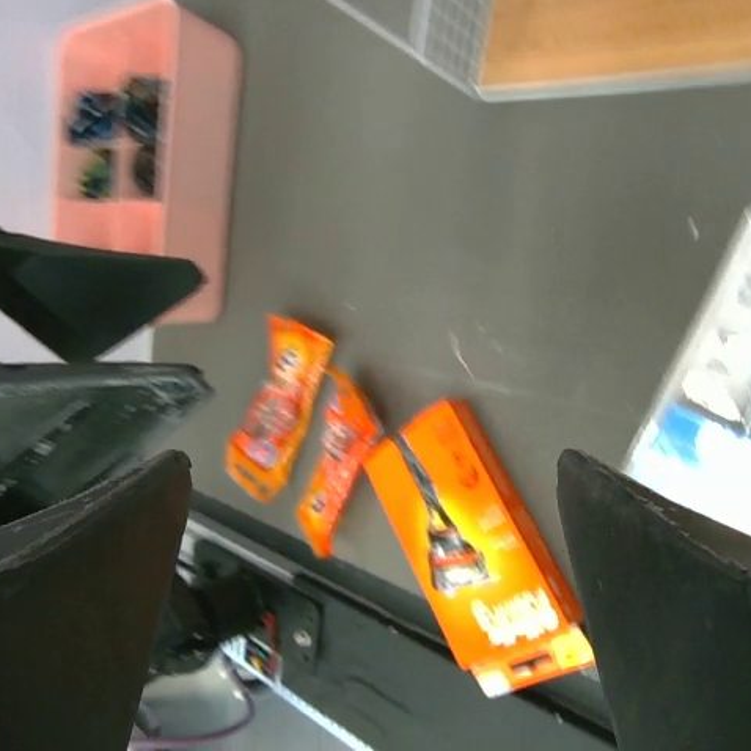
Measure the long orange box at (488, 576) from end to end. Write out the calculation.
Physical size: about 20.3 cm
Opposite edges: (412, 421), (540, 679)
Size in the image = sqrt((540 - 412)^2 + (679 - 421)^2) = 288 px
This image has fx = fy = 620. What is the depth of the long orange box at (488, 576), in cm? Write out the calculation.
Distance = focal length * physical size / size in the image = 620 * 20.3 / 288 = 43.7 cm
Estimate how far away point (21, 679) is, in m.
0.079
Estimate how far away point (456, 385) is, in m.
0.475
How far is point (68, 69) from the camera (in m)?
0.683
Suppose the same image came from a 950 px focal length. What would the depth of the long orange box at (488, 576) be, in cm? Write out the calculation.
Distance = focal length * physical size / size in the image = 950 * 20.3 / 288 = 67.0 cm
